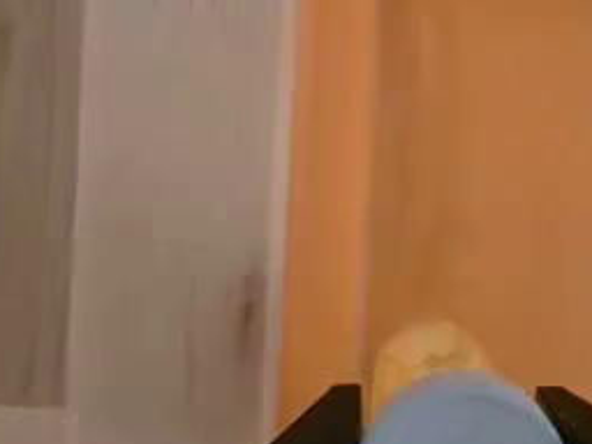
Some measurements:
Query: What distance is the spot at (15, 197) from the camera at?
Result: 17.7 cm
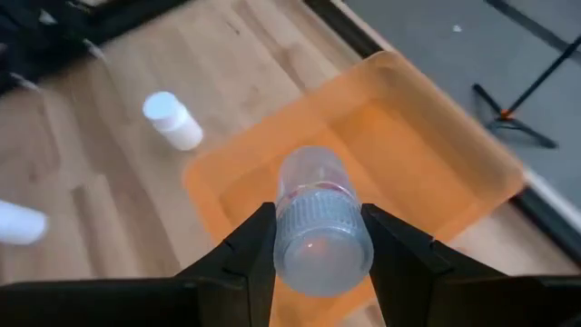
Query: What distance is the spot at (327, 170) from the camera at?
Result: 12.0 cm
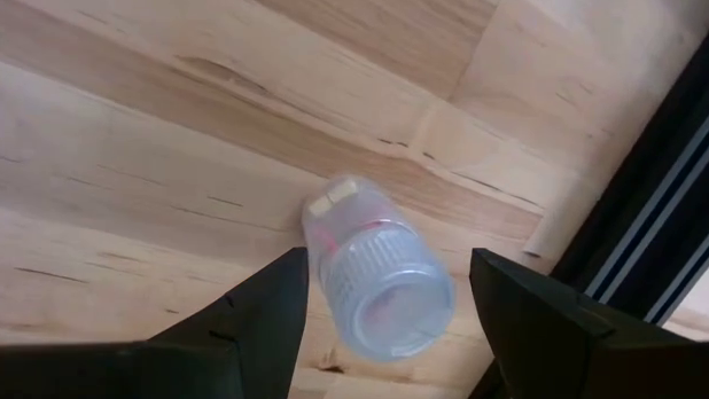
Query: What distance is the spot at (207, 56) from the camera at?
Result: 11.2 cm
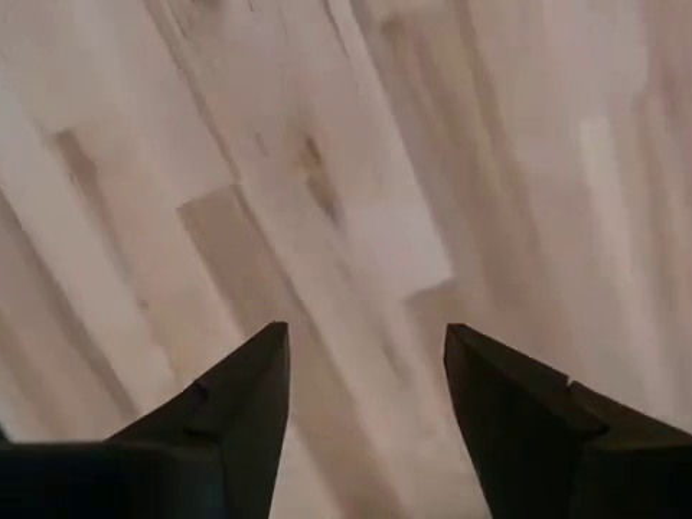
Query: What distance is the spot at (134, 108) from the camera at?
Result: 25.0 cm
